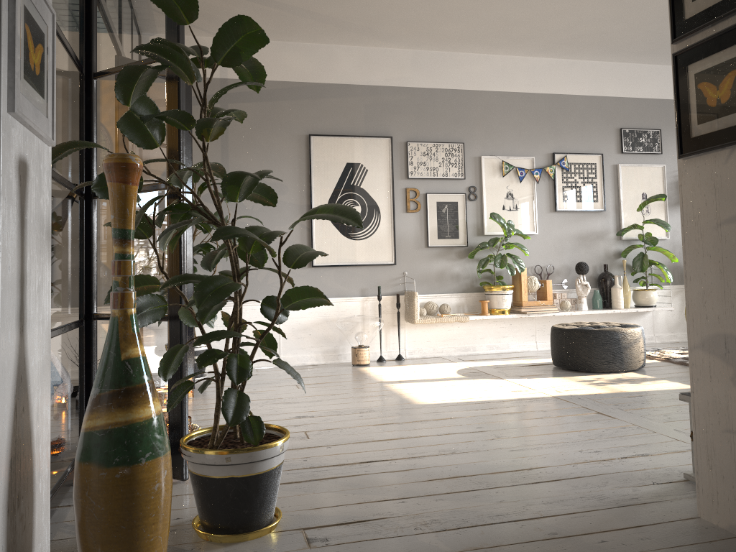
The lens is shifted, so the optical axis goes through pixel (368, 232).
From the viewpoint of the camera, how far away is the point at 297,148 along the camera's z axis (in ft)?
19.4

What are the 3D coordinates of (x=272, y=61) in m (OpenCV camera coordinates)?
(-0.89, -1.59, 5.91)

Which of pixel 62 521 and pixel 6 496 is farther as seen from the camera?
pixel 62 521

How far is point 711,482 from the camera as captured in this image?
6.65 ft

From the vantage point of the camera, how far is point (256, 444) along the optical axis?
2004 mm

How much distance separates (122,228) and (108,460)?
20.3 inches

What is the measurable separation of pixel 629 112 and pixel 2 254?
6721 mm

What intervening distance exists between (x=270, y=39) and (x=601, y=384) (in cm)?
408

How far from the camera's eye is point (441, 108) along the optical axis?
629 cm

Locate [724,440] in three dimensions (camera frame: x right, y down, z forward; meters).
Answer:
(1.11, 0.65, 1.97)

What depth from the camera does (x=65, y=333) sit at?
2.51 metres

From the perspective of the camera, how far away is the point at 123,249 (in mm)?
1489

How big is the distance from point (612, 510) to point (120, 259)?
1786 mm

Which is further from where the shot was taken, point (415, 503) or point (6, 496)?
point (415, 503)

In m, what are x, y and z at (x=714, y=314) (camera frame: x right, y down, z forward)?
(1.09, 0.26, 2.01)

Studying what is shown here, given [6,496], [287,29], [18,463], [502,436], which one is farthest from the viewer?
[287,29]

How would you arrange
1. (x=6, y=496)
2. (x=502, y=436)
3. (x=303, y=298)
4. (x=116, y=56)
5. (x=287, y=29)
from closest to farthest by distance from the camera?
(x=6, y=496) < (x=303, y=298) < (x=116, y=56) < (x=502, y=436) < (x=287, y=29)

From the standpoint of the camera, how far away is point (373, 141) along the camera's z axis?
6074mm

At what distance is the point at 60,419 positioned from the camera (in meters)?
2.41

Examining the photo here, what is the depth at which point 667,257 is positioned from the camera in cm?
682

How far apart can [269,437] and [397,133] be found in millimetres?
4353

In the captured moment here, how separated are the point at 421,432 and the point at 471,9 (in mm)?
3610
